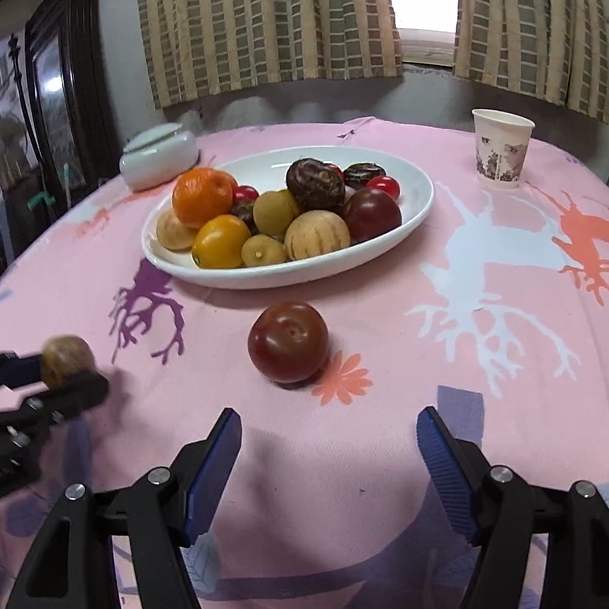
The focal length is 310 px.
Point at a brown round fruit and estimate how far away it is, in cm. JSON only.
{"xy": [316, 233], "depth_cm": 18.0}
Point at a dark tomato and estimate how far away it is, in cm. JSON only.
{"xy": [288, 341], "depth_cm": 13.9}
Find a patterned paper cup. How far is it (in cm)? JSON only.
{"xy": [503, 134], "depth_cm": 23.8}
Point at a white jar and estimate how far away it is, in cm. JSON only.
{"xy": [158, 155], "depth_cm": 36.4}
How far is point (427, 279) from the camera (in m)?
0.20
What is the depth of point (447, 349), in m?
0.16
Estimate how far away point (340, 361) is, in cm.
16.4
